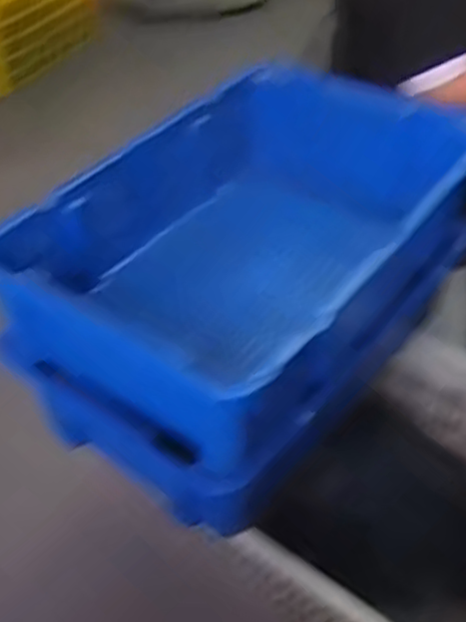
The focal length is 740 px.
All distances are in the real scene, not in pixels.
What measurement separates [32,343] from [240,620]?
866mm

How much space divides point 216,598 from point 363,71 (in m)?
1.14

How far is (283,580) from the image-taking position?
101.9cm

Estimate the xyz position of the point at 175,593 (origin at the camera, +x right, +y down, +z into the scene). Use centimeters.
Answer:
(-12.6, 62.3, 157.6)

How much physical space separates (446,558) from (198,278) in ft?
2.15

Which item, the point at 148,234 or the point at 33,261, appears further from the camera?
the point at 148,234

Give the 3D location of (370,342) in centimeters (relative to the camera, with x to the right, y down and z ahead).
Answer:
(18.7, 4.5, 102.2)

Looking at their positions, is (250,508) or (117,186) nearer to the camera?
(250,508)

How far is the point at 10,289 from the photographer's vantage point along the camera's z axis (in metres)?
0.97

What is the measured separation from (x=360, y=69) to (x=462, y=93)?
1.210ft

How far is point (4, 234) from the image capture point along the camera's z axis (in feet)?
3.06

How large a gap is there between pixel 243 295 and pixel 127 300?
0.19 meters

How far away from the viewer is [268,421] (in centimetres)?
88.4

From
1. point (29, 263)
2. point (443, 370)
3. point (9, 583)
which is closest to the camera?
point (29, 263)

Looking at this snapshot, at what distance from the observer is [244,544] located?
1017 millimetres

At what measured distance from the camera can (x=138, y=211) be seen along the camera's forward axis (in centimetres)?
110.9

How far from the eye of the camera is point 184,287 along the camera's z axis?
44.84 inches

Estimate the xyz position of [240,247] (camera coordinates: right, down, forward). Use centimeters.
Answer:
(1.0, -10.0, 119.7)

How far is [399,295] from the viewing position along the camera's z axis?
104.5cm

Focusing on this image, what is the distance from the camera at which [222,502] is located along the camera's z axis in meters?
0.88

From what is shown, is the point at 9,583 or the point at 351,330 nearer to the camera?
the point at 351,330

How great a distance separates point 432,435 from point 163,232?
1.948 ft

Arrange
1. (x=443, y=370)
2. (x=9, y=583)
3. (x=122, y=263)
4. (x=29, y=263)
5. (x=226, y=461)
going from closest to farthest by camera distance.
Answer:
(x=226, y=461)
(x=29, y=263)
(x=122, y=263)
(x=443, y=370)
(x=9, y=583)
